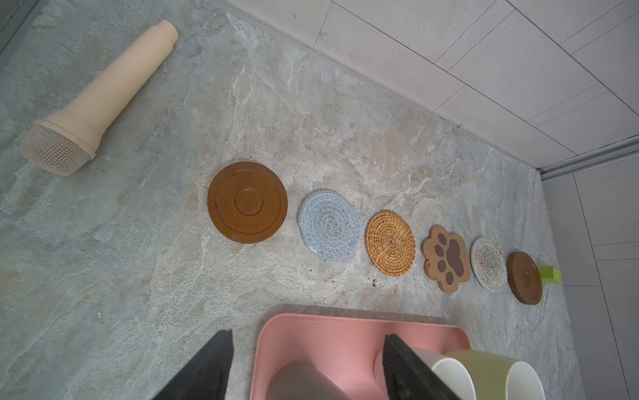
<question>If the end effector should aim straight at the beige toy microphone, what in-plane move is needed in cm?</question>
<answer>Left by 24.5 cm; up by 4.4 cm</answer>
<question>fingertips to the round crochet coaster at 327,217 under 40 cm? Return a boolean.</question>
<answer>True</answer>
<question>How far left or right of the fingertips is the paw-shaped cork coaster at 447,267 in cm?</question>
<answer>Right by 25.7 cm</answer>
<question>The green cup sideways from the fingers: how far in cm?</question>
<answer>Right by 23.5 cm</answer>
